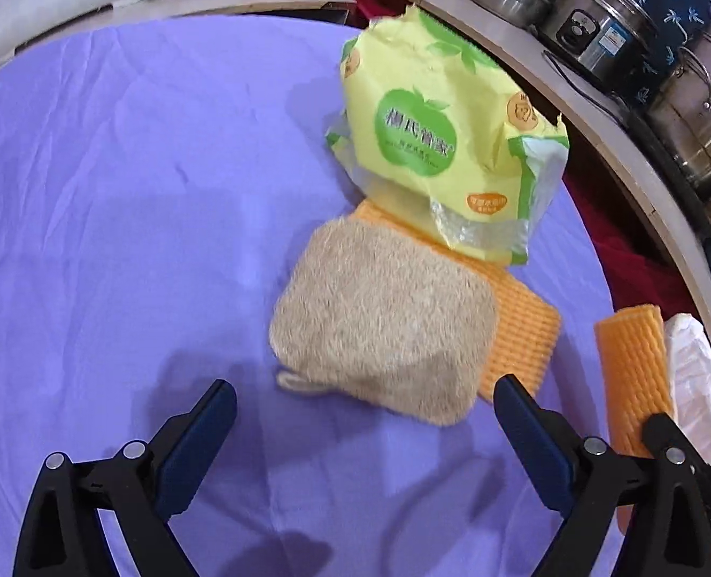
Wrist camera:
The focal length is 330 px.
how far is it the yellow-green apple-print bag near column 437, row 141 to the surface at column 202, row 326
I need it in cm. 13.2 cm
how far is it the surface at column 596, row 372 to the surface at column 277, row 264
I need it in cm. 22.2 cm
how far is it the surface at column 637, row 351 to the surface at column 389, row 421
I need it in cm. 12.5 cm
how far is it the surface at column 341, row 431 to the surface at column 583, row 294
I need it in cm. 20.8 cm
Which sits in front relative to the camera, the surface at column 202, row 326 or the surface at column 277, row 264? the surface at column 202, row 326
Would you say the surface at column 389, row 421 lies more than 24 cm from where the camera is? no
Pick the nearer of the surface at column 596, row 372 and the surface at column 341, row 431. the surface at column 341, row 431
Would you say the yellow-green apple-print bag near column 437, row 141 sits under 10 cm away from the camera? no
